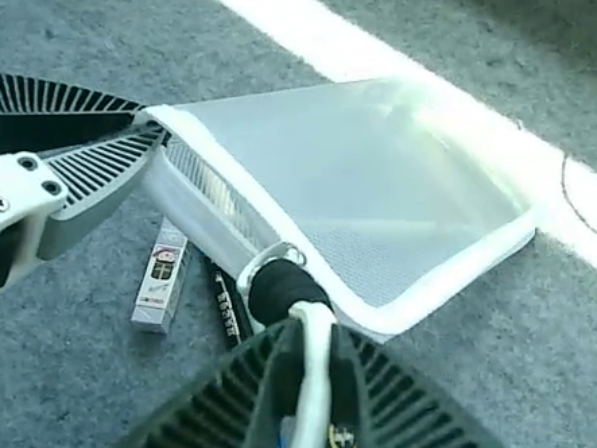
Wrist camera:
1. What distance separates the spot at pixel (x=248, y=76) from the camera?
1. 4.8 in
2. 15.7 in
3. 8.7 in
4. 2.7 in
2.
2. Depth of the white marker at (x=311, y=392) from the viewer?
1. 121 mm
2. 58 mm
1.
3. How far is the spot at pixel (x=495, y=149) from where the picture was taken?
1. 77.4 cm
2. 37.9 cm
2.
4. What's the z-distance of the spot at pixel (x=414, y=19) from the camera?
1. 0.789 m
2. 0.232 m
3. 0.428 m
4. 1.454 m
3.
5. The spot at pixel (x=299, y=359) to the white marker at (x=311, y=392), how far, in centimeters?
0.7 cm
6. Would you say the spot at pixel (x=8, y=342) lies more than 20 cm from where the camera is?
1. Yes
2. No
1.
